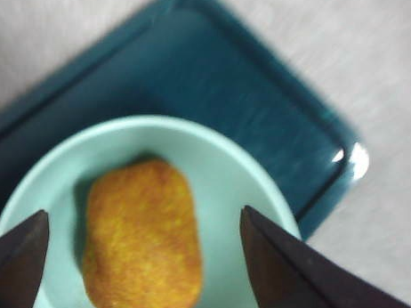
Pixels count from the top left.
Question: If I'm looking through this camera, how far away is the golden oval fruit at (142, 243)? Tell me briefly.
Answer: Somewhere near 16.7 centimeters.

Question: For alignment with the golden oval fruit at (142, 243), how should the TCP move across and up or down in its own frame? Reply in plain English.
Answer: Needs 0.3 centimeters left and 3.5 centimeters down to point at the golden oval fruit at (142, 243).

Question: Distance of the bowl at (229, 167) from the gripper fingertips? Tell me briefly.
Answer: Around 7.3 centimeters, I'd say.

